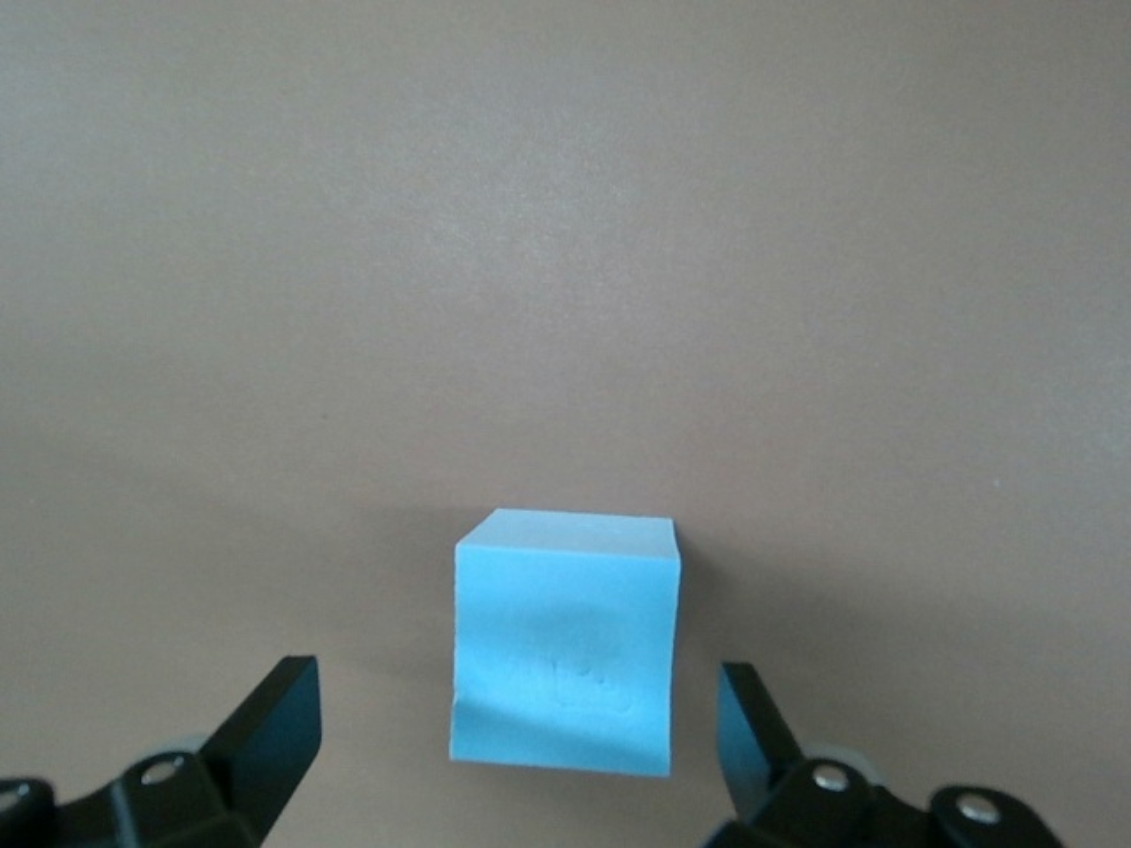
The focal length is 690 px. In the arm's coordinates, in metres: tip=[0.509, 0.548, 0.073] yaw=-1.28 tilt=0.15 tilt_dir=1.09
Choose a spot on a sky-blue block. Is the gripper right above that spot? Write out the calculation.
Sky-blue block: pixel (568, 596)
Going straight down, the gripper lands at: (533, 656)
Error right in the picture ≈ 0.009 m
Error up in the picture ≈ 0.015 m
Picture right, in the arm's axes = (cos(yaw), sin(yaw)) = (cos(-1.28), sin(-1.28)) = (0.287, -0.958)
Picture up, in the arm's axes = (-sin(yaw), cos(yaw)) = (0.958, 0.287)
Move = error right × picture right + error up × picture up = 0.009 × (0.287, -0.958) + 0.015 × (0.958, 0.287) = (0.017, -0.004) m
New position = tip + move = (0.509, 0.548) + (0.017, -0.004) = (0.526, 0.544) m
Length of the move = √(0.017² + (-0.004)²) = 0.017 m
Lined up (within 0.02 m)? 0.017 < 0.02, so yes
